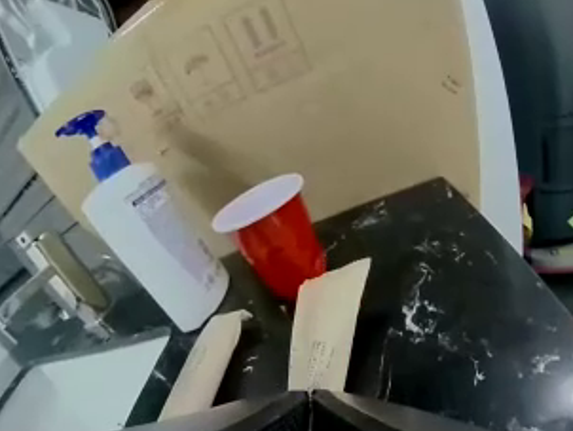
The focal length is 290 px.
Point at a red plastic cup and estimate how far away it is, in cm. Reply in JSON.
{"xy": [276, 236], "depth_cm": 18.7}
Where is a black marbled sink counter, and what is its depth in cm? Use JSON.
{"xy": [475, 314], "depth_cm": 14.7}
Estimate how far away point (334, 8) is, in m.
0.184
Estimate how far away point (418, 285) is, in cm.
18.1
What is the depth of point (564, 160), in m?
0.533
